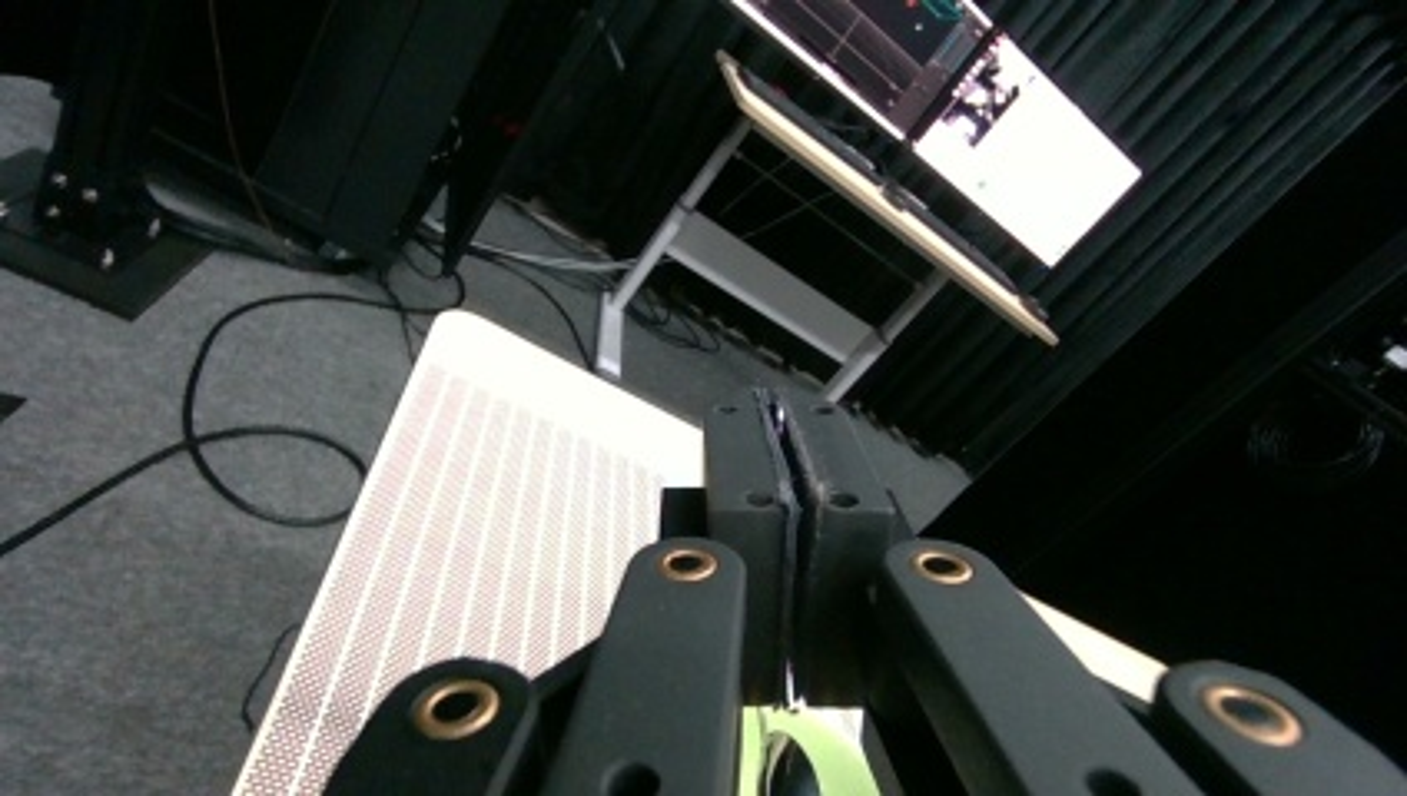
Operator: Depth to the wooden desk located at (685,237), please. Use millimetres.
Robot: Approx. 2051 millimeters.
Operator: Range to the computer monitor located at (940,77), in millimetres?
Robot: Approx. 1845 millimeters.
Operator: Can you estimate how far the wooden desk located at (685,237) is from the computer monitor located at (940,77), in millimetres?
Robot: Approx. 784 millimeters.
